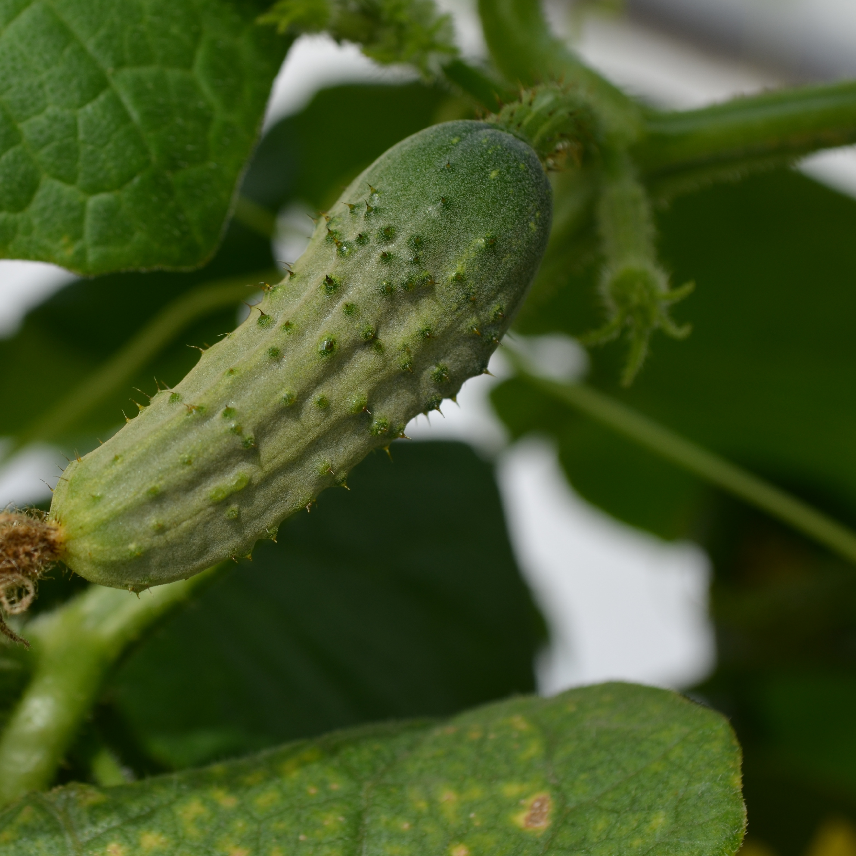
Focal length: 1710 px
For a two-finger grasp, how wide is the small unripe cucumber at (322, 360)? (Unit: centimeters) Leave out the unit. 1.8
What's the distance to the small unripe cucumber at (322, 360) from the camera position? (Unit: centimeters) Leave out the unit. 16.6
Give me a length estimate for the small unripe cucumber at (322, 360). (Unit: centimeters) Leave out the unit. 6.0
